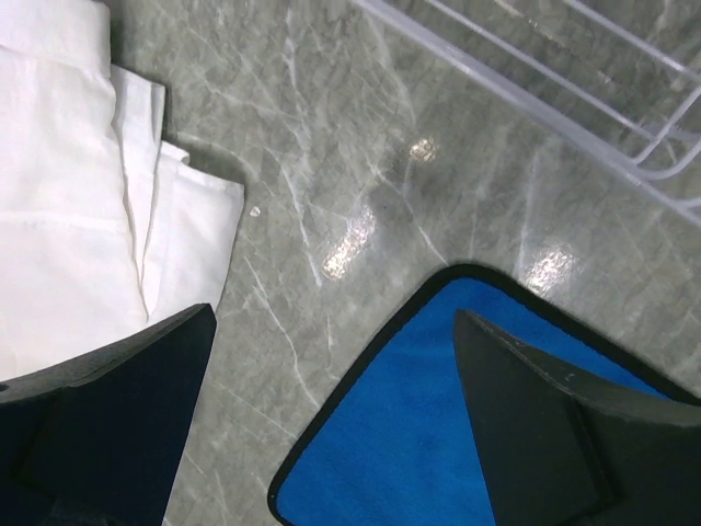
The distance from the camera to the spot at 674,249 is twenty-three centimetres.
The spot at 382,466 is at a depth of thirty-one centimetres.
From the spot at 458,261 to the spot at 290,467 it is twenty-one centimetres.
